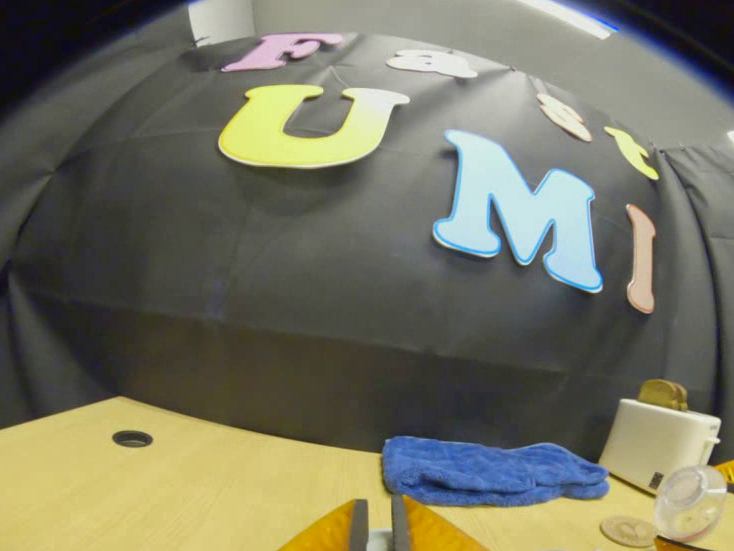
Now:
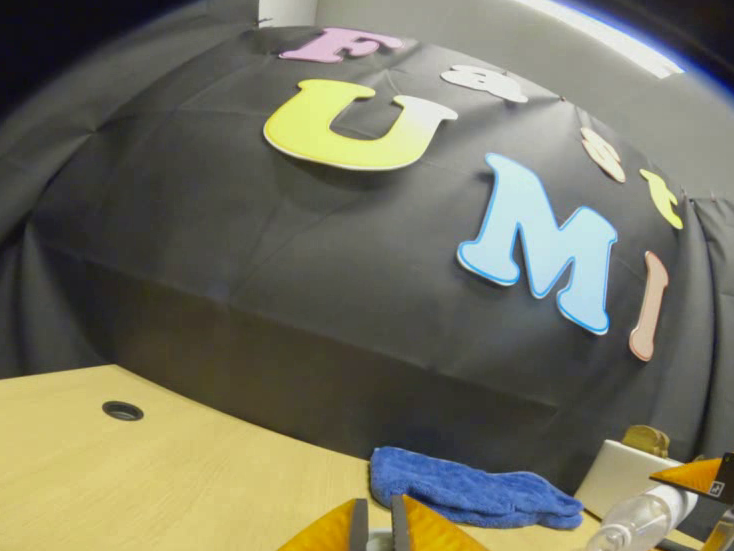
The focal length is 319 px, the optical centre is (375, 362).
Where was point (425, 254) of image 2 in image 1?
[402, 239]
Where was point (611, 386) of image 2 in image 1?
[617, 344]
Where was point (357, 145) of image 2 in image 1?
[314, 143]
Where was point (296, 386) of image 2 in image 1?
[297, 389]
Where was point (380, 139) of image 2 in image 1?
[336, 134]
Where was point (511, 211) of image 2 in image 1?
[481, 183]
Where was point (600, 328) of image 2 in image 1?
[594, 286]
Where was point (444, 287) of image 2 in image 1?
[427, 269]
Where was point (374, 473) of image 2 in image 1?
[386, 465]
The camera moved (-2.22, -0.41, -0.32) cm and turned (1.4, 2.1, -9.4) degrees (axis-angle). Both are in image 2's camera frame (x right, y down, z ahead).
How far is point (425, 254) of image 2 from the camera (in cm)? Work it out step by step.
In image 1: (402, 239)
Lens distortion: too large to triangulate
Depth by eye ~ 47.2 cm
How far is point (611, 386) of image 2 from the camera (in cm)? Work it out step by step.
In image 1: (617, 344)
Lens distortion: too large to triangulate
Depth by eye ~ 54.4 cm
